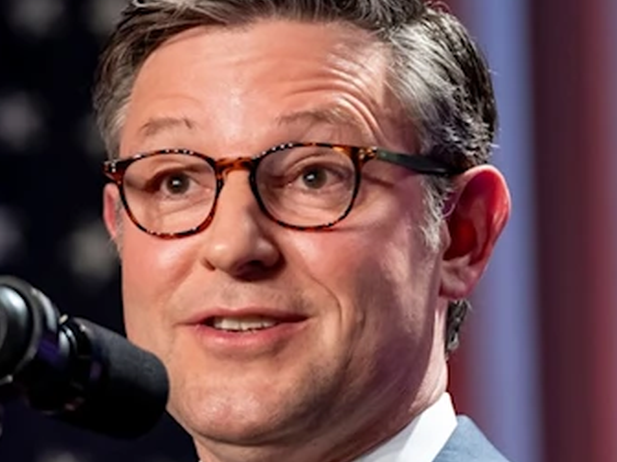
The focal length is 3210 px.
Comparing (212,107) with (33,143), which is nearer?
(212,107)

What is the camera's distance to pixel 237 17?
3.77 m

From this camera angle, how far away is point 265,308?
11.3ft

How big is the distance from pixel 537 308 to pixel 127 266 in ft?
7.70

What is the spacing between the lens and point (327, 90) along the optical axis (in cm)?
365

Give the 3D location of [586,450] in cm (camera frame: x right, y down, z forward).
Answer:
(51, 40, 586)

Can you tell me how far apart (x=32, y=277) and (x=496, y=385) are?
0.92m

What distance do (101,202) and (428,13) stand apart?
229 cm

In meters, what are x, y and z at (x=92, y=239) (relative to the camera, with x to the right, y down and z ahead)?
(-0.41, 0.02, 6.14)

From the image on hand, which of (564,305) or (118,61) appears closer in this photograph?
(118,61)

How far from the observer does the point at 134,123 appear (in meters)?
3.78

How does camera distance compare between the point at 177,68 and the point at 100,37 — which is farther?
the point at 100,37

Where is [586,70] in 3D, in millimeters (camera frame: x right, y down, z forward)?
(520, -300, 6008)

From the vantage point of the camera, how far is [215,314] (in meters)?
3.49

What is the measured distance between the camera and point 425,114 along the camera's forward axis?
381 centimetres

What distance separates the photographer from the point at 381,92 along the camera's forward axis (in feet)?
12.3

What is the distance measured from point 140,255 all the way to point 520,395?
2.39m

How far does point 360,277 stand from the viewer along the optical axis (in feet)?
11.5

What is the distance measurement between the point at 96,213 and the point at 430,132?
7.94 feet

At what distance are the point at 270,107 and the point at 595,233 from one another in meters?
2.44

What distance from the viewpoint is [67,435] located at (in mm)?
6028
